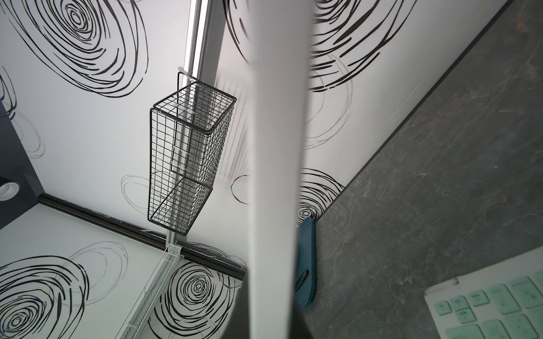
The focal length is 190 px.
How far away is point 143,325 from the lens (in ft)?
1.983

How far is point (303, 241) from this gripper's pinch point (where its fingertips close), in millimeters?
490

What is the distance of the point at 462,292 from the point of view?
181 mm

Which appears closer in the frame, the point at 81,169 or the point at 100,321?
the point at 100,321

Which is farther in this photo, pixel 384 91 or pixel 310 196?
pixel 310 196

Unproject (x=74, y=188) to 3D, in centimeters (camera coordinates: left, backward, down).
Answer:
(71.7, -71.0, 6.8)

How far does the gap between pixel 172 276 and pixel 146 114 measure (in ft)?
1.914

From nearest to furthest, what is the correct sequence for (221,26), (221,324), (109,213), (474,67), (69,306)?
(221,324)
(474,67)
(221,26)
(69,306)
(109,213)

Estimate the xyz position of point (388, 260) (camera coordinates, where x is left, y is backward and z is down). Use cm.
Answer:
(-17.7, -27.3, 12.3)

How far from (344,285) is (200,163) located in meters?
0.415

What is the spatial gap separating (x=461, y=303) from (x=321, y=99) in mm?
346

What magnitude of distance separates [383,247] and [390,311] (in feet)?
0.256

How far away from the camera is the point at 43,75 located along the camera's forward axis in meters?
0.467

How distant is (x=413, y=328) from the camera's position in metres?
0.212

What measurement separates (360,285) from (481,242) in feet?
0.565

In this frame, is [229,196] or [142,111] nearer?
[142,111]

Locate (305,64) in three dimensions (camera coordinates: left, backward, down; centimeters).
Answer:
(-0.8, -3.7, -1.9)

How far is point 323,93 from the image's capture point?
394 mm

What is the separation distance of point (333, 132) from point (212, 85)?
0.290 meters

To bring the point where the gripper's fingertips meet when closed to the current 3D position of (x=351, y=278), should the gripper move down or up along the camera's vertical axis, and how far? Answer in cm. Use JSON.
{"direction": "down", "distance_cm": 12.7}

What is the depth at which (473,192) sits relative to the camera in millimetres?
206

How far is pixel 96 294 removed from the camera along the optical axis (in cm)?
62.4

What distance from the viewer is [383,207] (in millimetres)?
321

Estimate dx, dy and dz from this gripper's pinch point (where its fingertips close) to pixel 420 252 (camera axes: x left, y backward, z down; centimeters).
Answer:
(-19.2, -14.0, 4.6)

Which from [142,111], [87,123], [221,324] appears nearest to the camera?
[221,324]

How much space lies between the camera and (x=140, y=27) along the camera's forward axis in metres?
0.374

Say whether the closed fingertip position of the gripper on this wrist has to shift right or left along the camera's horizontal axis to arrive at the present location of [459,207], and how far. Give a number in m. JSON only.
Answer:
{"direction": "right", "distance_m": 0.218}
